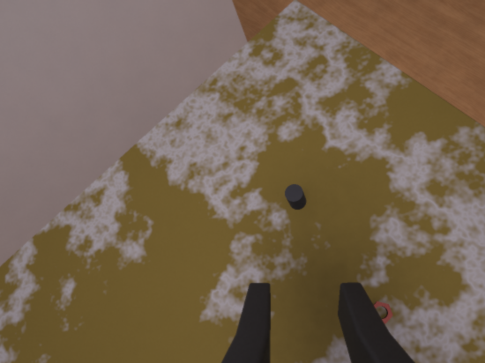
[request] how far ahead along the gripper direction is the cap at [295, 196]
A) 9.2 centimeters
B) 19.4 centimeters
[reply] B
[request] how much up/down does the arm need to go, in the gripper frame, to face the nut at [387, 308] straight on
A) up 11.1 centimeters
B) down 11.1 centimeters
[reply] B
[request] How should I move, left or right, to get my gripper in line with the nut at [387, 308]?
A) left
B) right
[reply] B
